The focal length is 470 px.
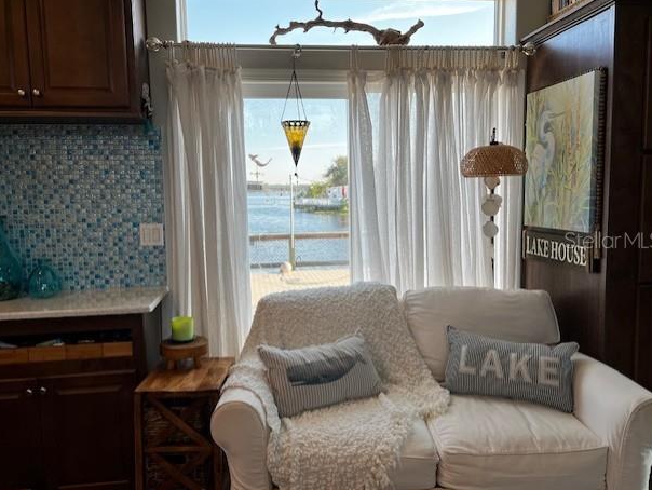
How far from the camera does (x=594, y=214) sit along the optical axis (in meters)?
2.18

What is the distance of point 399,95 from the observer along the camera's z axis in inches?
100

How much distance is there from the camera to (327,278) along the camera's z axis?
111 inches

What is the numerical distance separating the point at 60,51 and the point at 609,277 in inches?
104

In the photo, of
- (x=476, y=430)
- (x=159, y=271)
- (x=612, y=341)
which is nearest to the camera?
(x=476, y=430)

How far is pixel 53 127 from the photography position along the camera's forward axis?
2.42 metres

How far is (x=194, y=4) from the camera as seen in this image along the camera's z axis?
261cm

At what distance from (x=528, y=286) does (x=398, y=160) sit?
1058mm

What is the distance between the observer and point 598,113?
7.02 ft

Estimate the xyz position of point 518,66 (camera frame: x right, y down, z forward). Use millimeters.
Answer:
(1073, -996, 2645)

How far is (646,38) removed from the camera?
2058 millimetres

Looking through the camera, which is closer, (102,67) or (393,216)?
(102,67)

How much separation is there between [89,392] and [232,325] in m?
0.73

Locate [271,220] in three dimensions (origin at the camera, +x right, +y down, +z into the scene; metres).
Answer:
(-0.31, -0.14, 2.73)

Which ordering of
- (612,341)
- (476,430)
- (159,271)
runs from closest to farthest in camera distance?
(476,430)
(612,341)
(159,271)

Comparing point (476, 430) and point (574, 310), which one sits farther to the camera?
point (574, 310)

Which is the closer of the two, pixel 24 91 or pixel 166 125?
pixel 24 91

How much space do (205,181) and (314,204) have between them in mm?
641

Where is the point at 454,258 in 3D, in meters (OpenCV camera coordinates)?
(0.72, 0.07, 2.66)

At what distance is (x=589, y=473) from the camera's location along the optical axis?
1.74 metres

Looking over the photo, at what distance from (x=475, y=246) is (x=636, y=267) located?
0.77 m

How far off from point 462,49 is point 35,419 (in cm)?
277

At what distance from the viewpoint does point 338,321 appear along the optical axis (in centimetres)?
229
